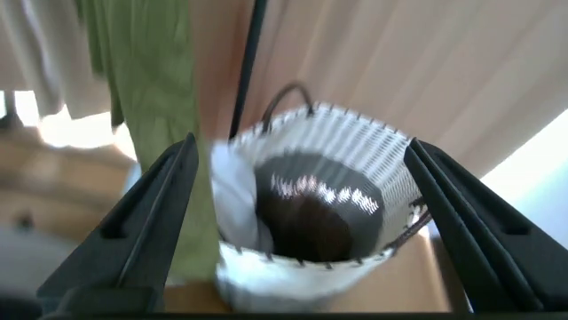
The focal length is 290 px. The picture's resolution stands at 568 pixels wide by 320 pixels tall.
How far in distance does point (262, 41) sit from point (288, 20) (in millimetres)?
81

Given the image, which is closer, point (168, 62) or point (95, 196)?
point (168, 62)

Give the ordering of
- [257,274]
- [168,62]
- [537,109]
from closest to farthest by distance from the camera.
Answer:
[168,62]
[257,274]
[537,109]

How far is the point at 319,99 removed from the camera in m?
0.81

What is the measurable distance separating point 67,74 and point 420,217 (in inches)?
38.04

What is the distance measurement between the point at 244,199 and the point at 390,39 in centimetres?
52.2

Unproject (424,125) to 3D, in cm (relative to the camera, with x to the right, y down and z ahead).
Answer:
(43.4, -10.8, 85.8)

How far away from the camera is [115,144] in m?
0.96

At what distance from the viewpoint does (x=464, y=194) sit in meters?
0.10

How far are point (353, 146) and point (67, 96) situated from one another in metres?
0.86

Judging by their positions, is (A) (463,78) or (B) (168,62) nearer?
(B) (168,62)

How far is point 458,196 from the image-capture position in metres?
0.10

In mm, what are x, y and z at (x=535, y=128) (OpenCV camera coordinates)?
(729, -95, 801)

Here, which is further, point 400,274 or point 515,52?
point 400,274

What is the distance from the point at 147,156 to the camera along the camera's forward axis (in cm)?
35.0

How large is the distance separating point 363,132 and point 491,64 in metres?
0.36

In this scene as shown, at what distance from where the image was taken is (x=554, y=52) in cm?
67.1

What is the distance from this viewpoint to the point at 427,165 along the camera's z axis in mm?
124

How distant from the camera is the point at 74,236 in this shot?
74.4 centimetres

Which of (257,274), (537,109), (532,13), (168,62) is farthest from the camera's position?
(537,109)

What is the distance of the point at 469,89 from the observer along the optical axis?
75.7 centimetres

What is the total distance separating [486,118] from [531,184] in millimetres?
215

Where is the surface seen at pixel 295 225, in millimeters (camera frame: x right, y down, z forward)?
(43, 198, 889)
